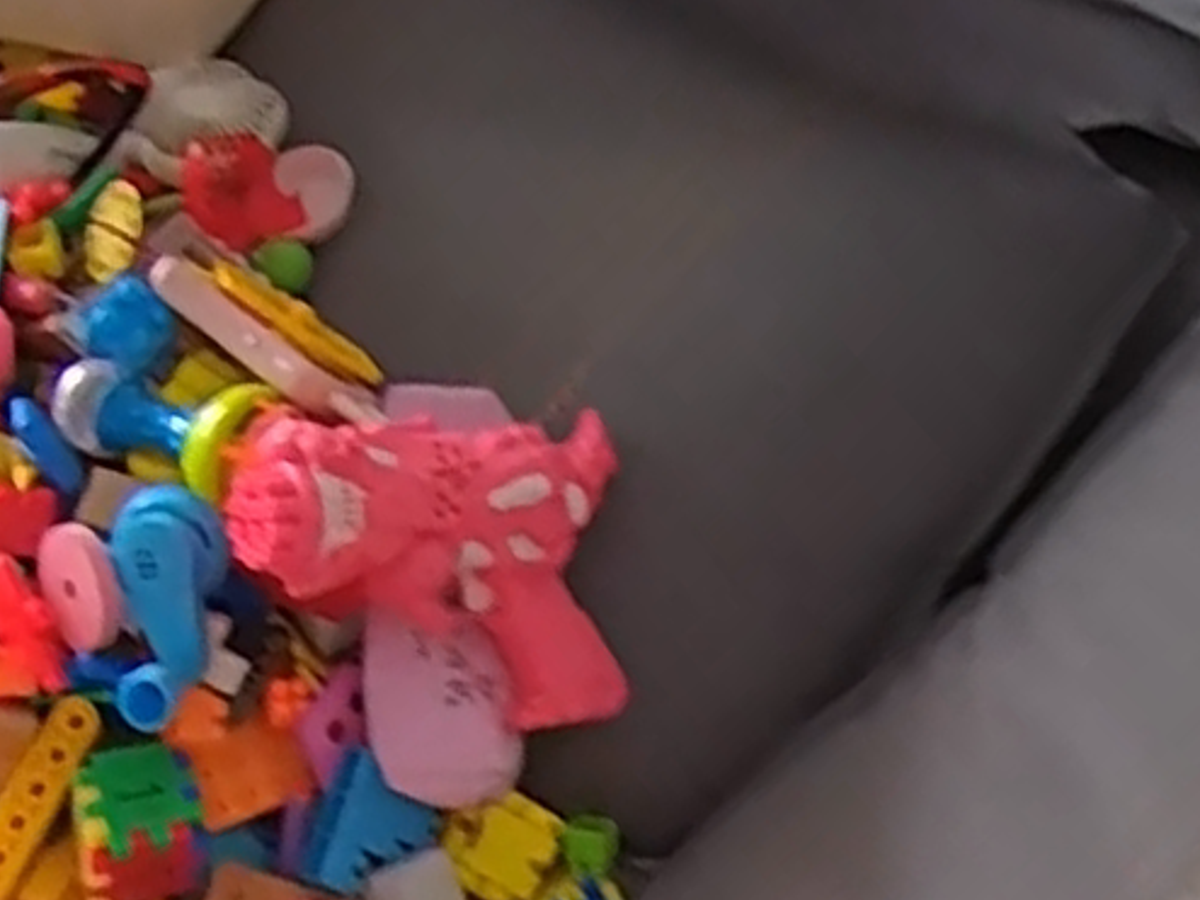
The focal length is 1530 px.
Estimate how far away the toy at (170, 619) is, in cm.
66.8
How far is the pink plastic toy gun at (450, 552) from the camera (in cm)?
67.4
